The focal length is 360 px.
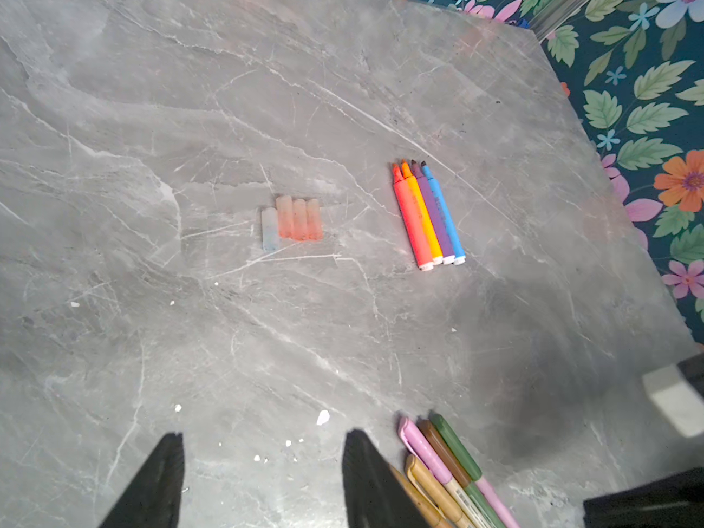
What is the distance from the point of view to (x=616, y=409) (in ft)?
1.72

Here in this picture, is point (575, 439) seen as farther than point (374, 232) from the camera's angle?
Yes

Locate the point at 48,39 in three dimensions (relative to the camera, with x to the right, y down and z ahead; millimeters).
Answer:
(-274, -193, 270)

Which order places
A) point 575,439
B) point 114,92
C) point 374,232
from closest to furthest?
point 114,92 < point 374,232 < point 575,439

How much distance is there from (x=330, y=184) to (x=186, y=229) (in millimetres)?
166

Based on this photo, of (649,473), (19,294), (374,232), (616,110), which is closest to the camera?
(19,294)

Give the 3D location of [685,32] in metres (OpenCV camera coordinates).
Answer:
(0.501, -0.341, 0.690)

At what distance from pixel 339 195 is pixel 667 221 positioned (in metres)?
0.62

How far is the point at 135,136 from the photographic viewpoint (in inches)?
11.42

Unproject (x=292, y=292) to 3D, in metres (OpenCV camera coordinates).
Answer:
(-0.057, 0.025, 0.331)

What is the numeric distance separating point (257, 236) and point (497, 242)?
1.056 feet

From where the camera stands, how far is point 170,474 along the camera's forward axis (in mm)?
75

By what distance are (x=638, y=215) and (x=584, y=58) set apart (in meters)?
0.29

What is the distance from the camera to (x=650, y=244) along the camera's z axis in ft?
2.49

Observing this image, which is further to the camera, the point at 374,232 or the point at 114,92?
the point at 374,232

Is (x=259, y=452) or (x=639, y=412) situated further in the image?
(x=639, y=412)

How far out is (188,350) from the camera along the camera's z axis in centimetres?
26.6

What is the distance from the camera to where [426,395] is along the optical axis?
14.85 inches

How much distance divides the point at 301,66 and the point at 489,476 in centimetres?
45.0

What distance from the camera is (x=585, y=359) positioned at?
1.717 feet

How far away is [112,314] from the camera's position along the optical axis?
242 mm

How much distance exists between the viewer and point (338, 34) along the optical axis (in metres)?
0.48

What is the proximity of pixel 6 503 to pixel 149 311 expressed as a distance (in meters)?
0.14
